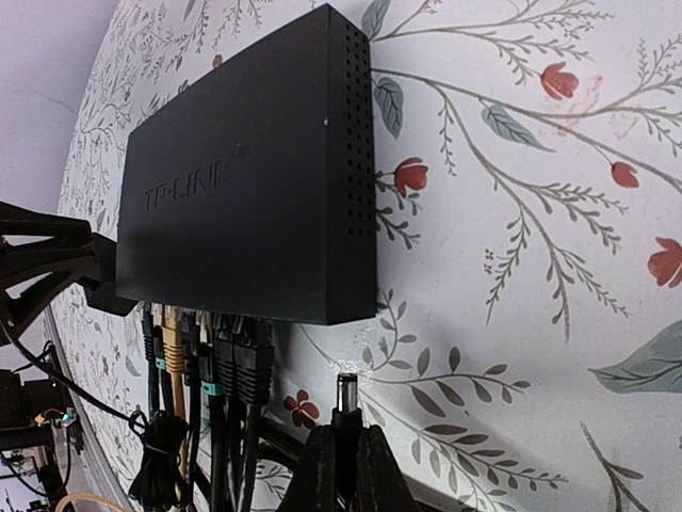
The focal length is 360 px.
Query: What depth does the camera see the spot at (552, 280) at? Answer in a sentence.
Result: The distance between the lens and the spot at (552, 280) is 8.2 cm.
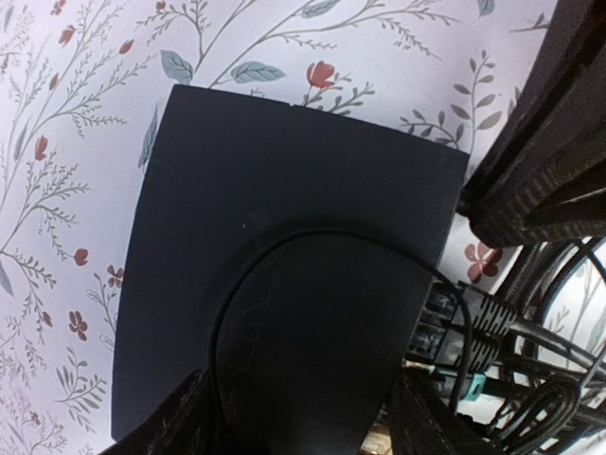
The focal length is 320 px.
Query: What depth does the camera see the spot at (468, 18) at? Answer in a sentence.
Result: The distance between the lens and the spot at (468, 18) is 10.5 cm.
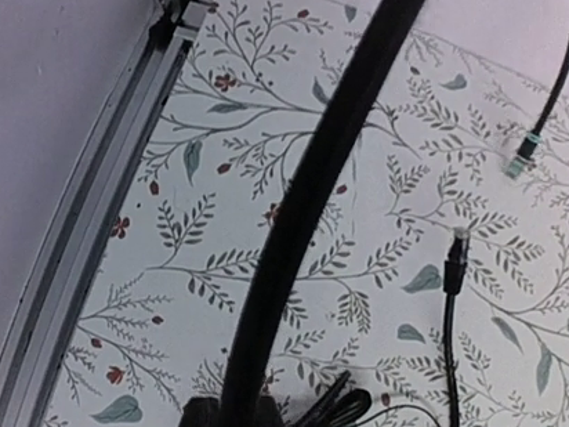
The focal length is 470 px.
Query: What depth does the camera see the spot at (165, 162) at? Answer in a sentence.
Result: The distance between the lens and the spot at (165, 162) is 32.1 cm.
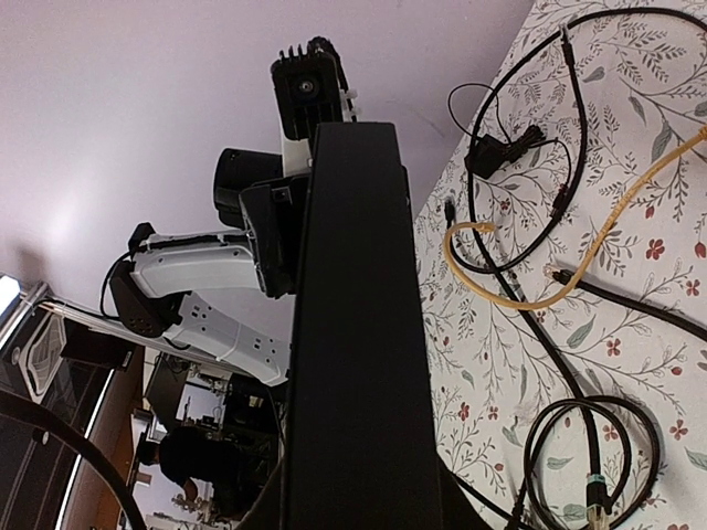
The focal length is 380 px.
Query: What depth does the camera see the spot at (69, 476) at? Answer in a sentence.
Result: The distance between the lens and the spot at (69, 476) is 307.8 cm.
